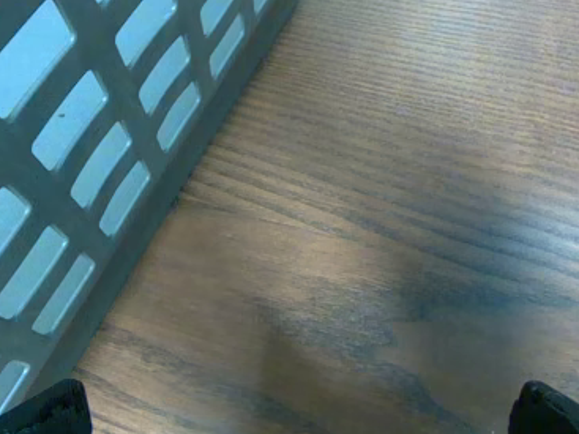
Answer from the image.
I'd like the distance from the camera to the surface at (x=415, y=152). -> 222 mm.
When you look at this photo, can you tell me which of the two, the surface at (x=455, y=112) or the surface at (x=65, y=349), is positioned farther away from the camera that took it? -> The surface at (x=455, y=112).
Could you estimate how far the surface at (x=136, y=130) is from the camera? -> 177 mm.
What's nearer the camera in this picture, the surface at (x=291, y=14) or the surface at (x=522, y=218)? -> The surface at (x=522, y=218).
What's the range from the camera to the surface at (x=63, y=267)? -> 166 mm.
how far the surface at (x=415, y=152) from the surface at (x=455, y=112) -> 28 mm.
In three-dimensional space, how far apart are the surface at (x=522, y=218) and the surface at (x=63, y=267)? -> 171 mm.
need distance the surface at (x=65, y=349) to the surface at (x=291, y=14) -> 190 mm.
